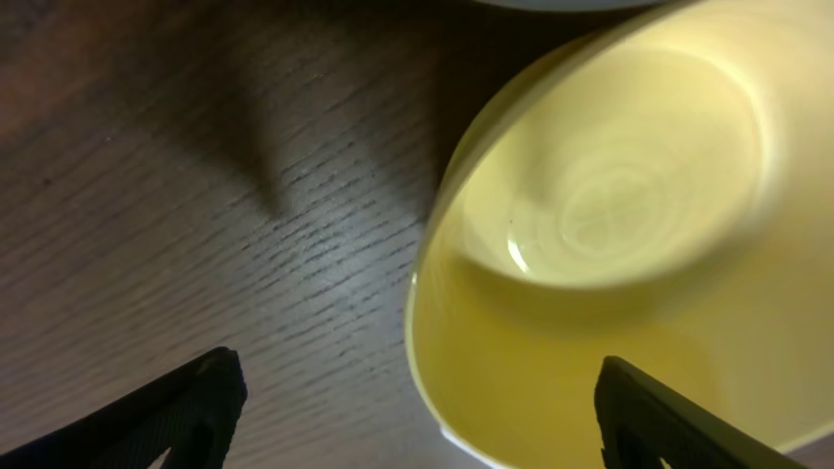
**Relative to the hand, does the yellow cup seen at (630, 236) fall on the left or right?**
right

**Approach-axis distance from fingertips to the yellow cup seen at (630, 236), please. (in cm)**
4 centimeters

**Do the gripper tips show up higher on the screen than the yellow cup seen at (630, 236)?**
no

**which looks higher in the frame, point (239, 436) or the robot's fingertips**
the robot's fingertips

